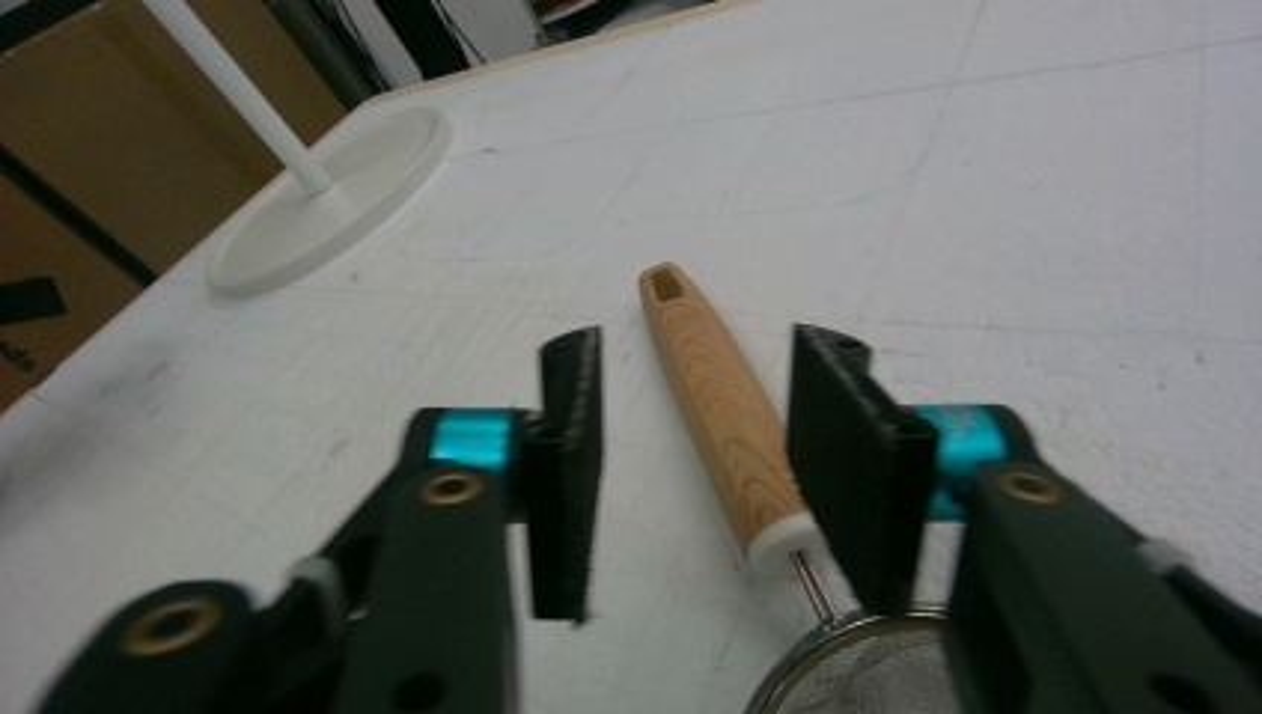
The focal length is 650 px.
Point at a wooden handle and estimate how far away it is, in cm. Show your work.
Pixel: (721, 394)
Opposite edges: (685, 416), (761, 383)
Size in the image = sqrt((761 - 685)**2 + (416 - 383)**2) = 83 px
True size ~ 2.2 cm
Depth = focal length * true size / size in the image = 650 * 2.2 / 83 = 17.2 cm
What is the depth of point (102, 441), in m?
0.366
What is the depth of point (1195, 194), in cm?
16.8
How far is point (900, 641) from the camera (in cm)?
11.3
